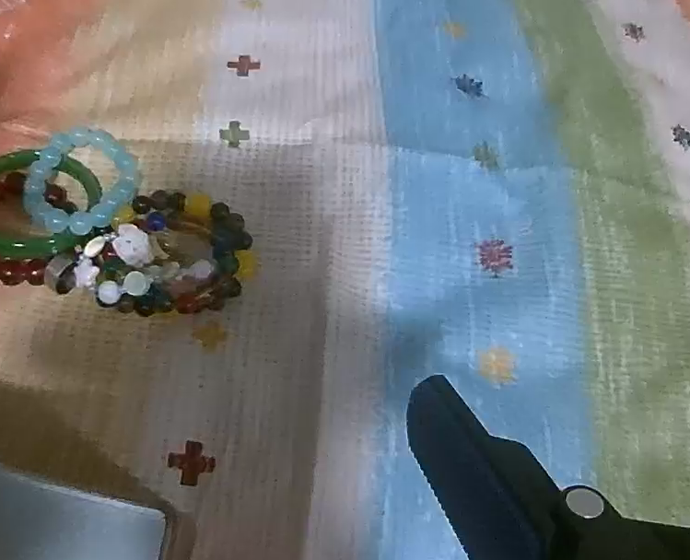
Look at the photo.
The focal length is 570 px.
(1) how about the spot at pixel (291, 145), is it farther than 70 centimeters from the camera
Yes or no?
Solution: No.
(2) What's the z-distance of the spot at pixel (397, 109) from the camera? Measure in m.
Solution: Roughly 0.319 meters.
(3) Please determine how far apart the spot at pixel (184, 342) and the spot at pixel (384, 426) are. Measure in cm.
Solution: Roughly 9.6 centimeters.
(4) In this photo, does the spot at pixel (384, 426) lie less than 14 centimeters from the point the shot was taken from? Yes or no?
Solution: No.
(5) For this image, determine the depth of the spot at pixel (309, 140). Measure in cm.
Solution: Roughly 30.0 centimeters.
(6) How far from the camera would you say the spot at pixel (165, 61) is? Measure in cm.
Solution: Roughly 31.5 centimeters.
